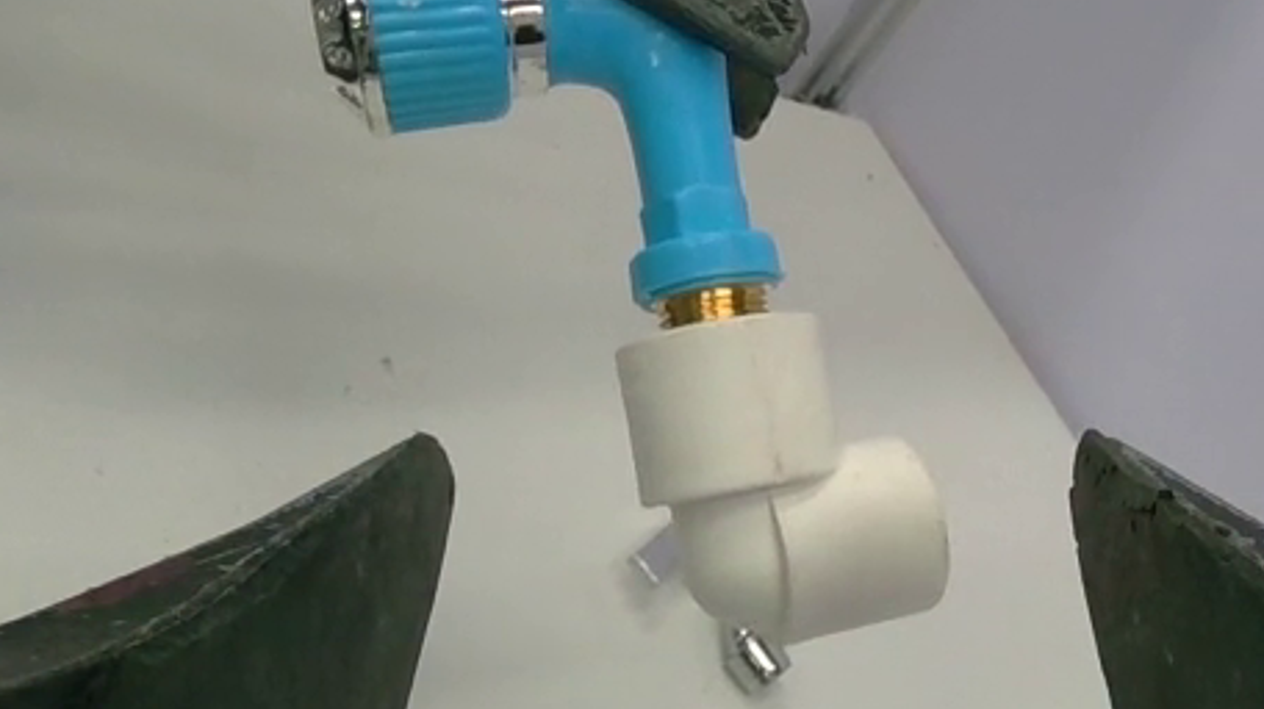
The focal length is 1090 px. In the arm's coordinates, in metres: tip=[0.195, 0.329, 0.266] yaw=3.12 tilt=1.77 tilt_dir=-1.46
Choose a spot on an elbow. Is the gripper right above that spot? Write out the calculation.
Elbow: pixel (777, 477)
Where the gripper would land: below the picture
Offset right in the picture ≈ 0.016 m
Offset up in the picture ≈ 0.022 m
Picture right, in the arm's axes = (cos(yaw), sin(yaw)) = (cos(3.12), sin(3.12)) = (-1.000, 0.022)
Picture up, in the arm's axes = (-sin(yaw), cos(yaw)) = (-0.022, -1.000)
Move = offset right × picture right + offset up × picture up = 0.016 × (-1.000, 0.022) + 0.022 × (-0.022, -1.000) = (-0.016, -0.022) m
New position = tip + move = (0.195, 0.329) + (-0.016, -0.022) = (0.179, 0.307) m
Distance to move = √((-0.016)² + (-0.022)²) = 0.027 m
Lined up (within 0.02 m)? 0.027 ≥ 0.02, so no
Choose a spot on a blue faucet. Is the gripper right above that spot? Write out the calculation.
Blue faucet: pixel (683, 123)
Where the gripper would land: below the picture
Offset right in the picture ≈ -0.022 m
Offset up in the picture ≈ 0.072 m
Picture right, in the arm's axes = (cos(yaw), sin(yaw)) = (cos(3.12), sin(3.12)) = (-1.000, 0.022)
Picture up, in the arm's axes = (-sin(yaw), cos(yaw)) = (-0.022, -1.000)
Move = offset right × picture right + offset up × picture up = -0.022 × (-1.000, 0.022) + 0.072 × (-0.022, -1.000) = (0.020, -0.072) m
New position = tip + move = (0.195, 0.329) + (0.020, -0.072) = (0.215, 0.257) m
Distance to move = √(0.020² + (-0.072)²) = 0.075 m
Lined up (within 0.02 m)? 0.075 ≥ 0.02, so no
